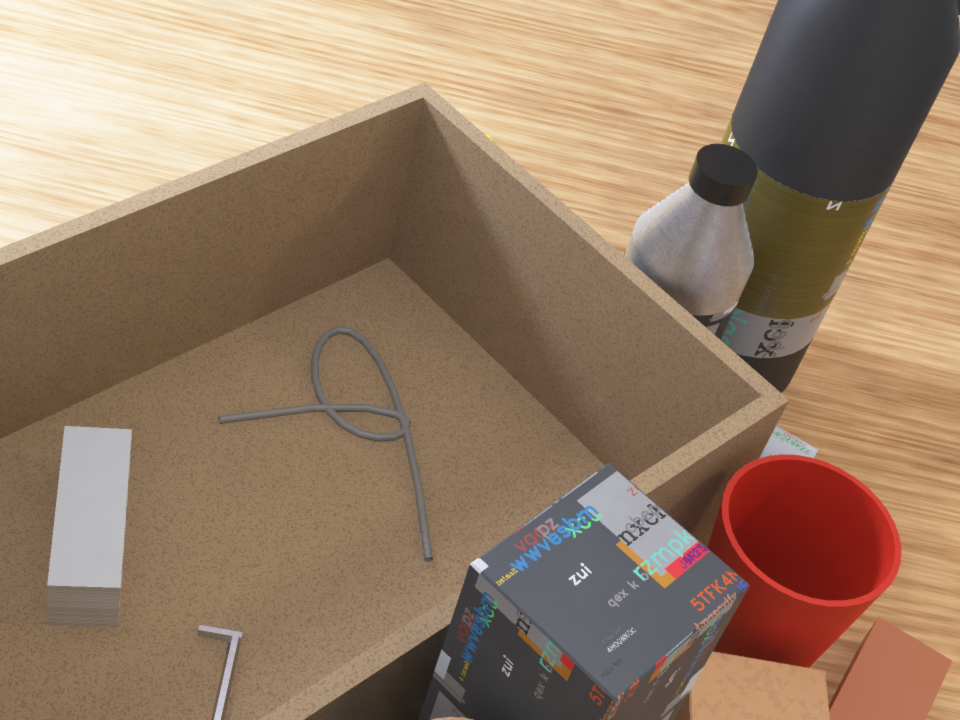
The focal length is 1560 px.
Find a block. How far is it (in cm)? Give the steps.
Pixel: (89, 528)
Edges: (81, 625), (95, 428)
Size in pixels = sqrt((95 - 81)^2 + (625 - 428)^2) = 197 px
Physical size ≈ 9.4 cm
Depth = focal length * physical size / size in pixels = 1560 * 9.4 / 197 = 74.4 cm
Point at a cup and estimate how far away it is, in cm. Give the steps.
Pixel: (804, 553)
Edges: (785, 663), (820, 460)
Size in pixels = sqrt((820 - 785)^2 + (663 - 460)^2) = 206 px
Physical size ≈ 9.3 cm
Depth = focal length * physical size / size in pixels = 1560 * 9.3 / 206 = 70.4 cm
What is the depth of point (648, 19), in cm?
112.0
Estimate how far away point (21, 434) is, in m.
0.762
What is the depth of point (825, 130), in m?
0.735
